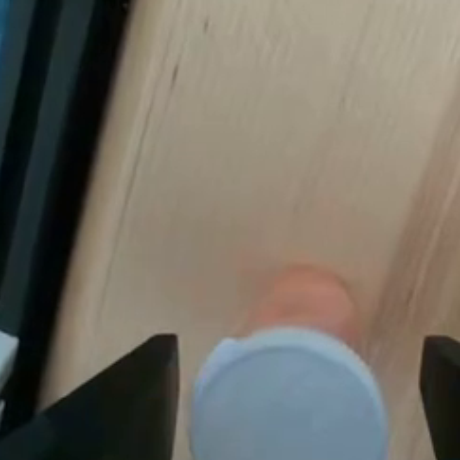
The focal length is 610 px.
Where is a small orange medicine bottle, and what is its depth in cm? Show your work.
Position in the image: (290, 423)
Edge pixels: (189, 429), (373, 377)
Apparent span = sqrt((373 - 189)^2 + (429 - 377)^2) = 191 px
Actual span ≈ 2.5 cm
Depth = focal length * actual span / apparent span = 610 * 2.5 / 191 = 8.0 cm
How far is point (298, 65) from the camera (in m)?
0.131
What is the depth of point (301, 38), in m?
0.130
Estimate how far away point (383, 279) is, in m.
0.136
